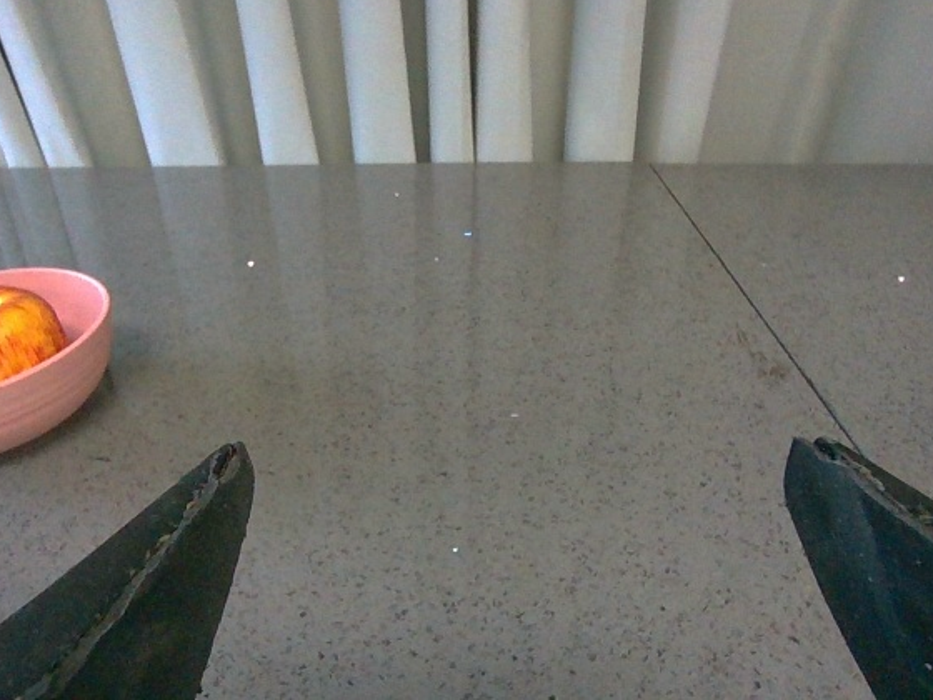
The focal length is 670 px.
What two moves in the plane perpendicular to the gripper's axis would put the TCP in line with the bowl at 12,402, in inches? Left by 7.8 inches; down by 4.3 inches.
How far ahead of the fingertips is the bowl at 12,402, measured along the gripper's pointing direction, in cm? 15.1 centimeters.
